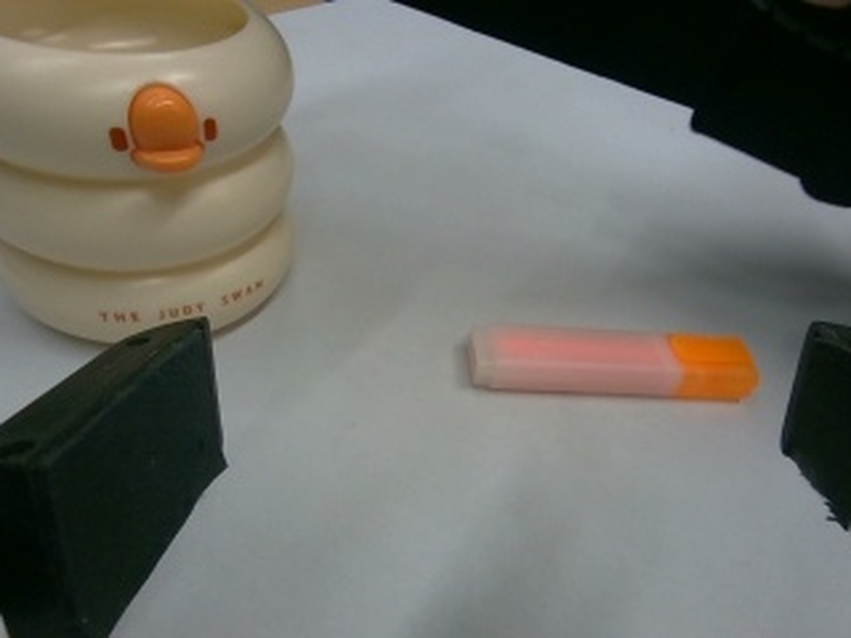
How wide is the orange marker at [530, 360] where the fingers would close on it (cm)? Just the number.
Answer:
2.5
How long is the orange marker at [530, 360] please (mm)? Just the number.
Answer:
115
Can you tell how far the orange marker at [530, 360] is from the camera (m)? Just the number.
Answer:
0.214
